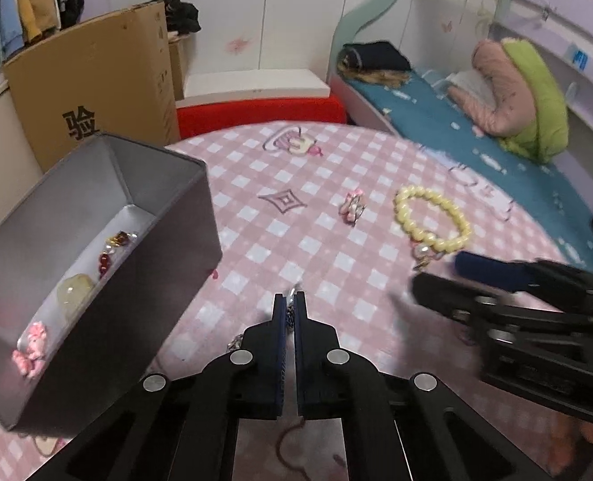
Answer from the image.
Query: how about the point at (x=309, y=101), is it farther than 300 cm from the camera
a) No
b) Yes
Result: a
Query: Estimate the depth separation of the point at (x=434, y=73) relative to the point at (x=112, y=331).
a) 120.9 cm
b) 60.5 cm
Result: a
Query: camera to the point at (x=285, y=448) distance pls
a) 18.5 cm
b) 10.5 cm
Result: b
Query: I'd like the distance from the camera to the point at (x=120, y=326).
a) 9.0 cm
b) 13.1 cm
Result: a
